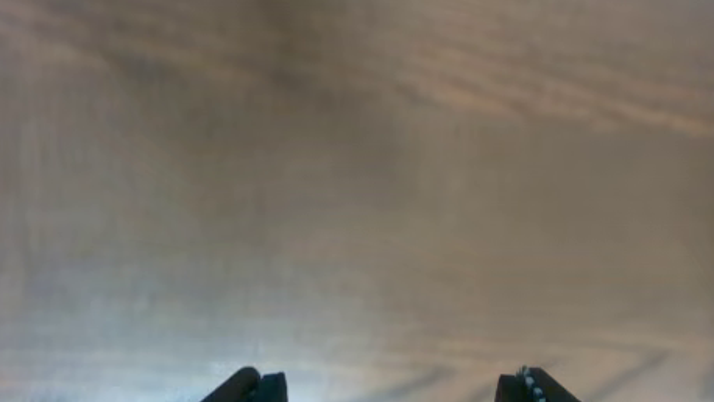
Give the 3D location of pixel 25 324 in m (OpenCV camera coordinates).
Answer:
(-0.171, 0.064, 0.271)

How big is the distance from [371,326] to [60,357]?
0.563 feet

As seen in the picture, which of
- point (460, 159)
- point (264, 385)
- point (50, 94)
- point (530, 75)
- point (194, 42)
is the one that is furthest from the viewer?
point (530, 75)

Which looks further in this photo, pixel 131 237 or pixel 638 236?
pixel 638 236

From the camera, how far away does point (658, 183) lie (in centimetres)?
39.8

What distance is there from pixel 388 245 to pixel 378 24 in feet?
0.49

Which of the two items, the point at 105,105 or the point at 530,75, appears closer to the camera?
the point at 105,105

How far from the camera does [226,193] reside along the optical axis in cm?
30.6

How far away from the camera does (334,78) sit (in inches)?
13.10

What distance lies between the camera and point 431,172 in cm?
34.4

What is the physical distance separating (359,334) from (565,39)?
274mm

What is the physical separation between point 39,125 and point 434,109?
0.767 ft

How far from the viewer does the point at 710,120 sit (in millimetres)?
423

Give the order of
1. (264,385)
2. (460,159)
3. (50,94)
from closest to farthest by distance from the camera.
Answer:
(264,385) → (50,94) → (460,159)

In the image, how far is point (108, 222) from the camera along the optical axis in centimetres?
28.7

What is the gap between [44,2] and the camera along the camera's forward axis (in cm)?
29.3

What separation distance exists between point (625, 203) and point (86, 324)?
379 millimetres

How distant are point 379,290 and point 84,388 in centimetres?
17.2

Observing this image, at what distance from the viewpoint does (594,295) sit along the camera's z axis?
0.37m

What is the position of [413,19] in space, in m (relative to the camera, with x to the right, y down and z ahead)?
(0.040, -0.126, 0.353)

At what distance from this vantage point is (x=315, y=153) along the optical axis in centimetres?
32.3

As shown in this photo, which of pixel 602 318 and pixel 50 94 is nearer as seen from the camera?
pixel 50 94

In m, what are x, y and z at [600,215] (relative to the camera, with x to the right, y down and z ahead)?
(0.189, 0.011, 0.378)
